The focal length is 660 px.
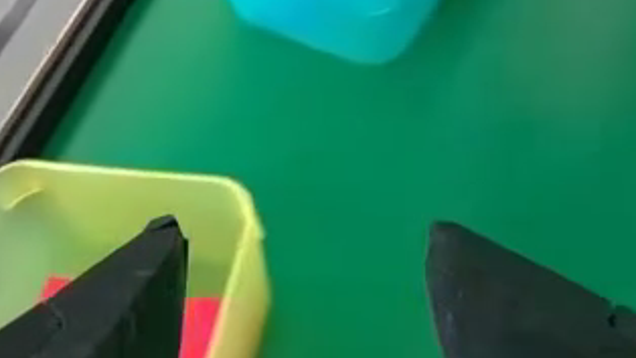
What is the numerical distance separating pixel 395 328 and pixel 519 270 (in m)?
0.197

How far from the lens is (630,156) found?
0.302 meters

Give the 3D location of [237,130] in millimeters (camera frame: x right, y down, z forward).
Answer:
(-43, -26, 347)

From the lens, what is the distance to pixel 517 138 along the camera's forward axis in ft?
1.036

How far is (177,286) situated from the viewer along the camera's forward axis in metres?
0.094

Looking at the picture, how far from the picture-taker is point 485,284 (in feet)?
0.288

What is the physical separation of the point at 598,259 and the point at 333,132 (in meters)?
0.132

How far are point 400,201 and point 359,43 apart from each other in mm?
86

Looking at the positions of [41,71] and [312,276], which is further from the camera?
[41,71]

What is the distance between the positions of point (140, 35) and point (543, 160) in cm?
24.5

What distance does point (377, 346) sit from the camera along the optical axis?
27.7 cm

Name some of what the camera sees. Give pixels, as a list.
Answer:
- red block [183,356]

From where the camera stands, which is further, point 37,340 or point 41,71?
point 41,71

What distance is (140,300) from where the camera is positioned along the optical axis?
7.7 cm

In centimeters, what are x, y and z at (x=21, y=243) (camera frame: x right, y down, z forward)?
(-13.6, 3.0, 29.0)

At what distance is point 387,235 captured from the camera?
0.302m

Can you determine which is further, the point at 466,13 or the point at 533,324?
the point at 466,13

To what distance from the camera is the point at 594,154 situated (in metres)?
0.305
